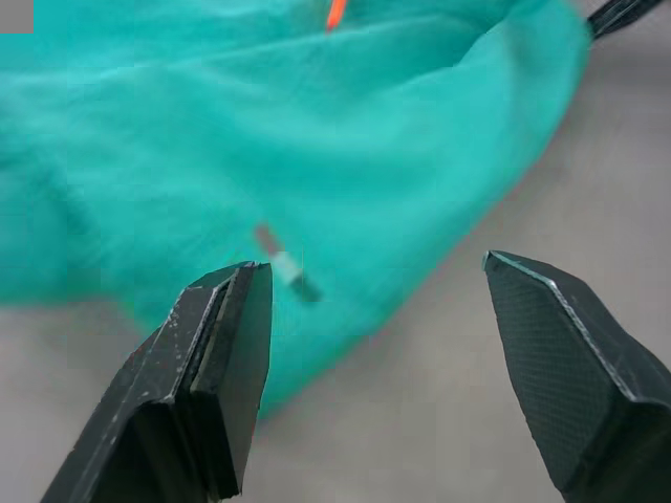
Operator: If I'm looking through this camera, how far away is the spot at (571, 291)?
Robot: approx. 73 millimeters
Operator: If I'm looking through this camera, how far away is the spot at (264, 313)?
Robot: approx. 87 millimeters
Operator: If I'm looking through this camera, how far away is the spot at (472, 60)?
Robot: approx. 195 millimeters
Operator: If I'm looking through this camera, how far away is the spot at (556, 437)?
Robot: approx. 70 millimeters
Operator: If I'm looking through this camera, how far away is the spot at (589, 334)?
Robot: approx. 64 millimeters
Operator: If I'm looking through this camera, how far away is the spot at (624, 353)?
Robot: approx. 62 millimeters
Operator: How far is the spot at (474, 483) from me, looking through this camera?
Robot: approx. 114 millimeters
